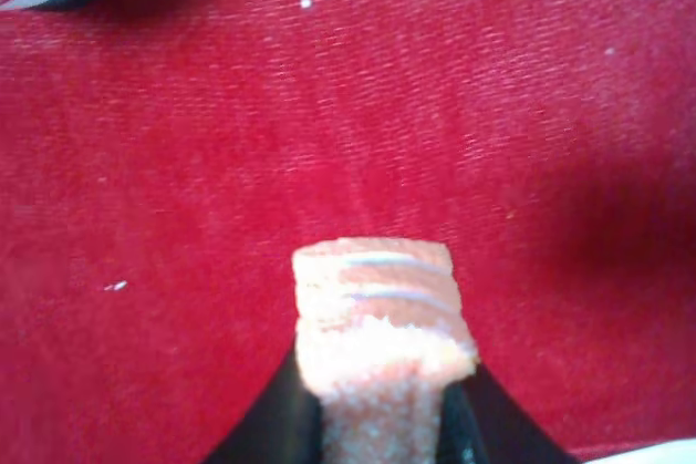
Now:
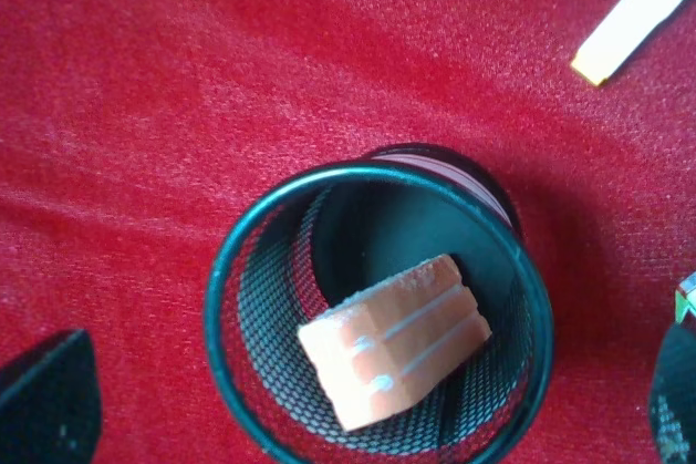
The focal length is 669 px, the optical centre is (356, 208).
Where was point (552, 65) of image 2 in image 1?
out of view
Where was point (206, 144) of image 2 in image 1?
out of view
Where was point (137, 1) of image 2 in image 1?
out of view
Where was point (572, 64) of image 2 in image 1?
out of view
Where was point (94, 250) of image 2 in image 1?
out of view
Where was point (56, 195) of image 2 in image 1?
out of view
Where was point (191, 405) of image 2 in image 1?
out of view
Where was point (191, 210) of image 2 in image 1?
out of view
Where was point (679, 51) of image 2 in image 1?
out of view
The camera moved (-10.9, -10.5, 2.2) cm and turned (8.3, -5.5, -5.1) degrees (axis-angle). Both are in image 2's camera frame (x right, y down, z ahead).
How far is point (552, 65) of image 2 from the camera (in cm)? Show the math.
In image 1: out of view, so can't triangulate
Estimated depth ≈ 24.0 cm
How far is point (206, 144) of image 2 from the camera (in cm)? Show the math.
In image 1: out of view, so can't triangulate
Estimated depth ≈ 27.1 cm
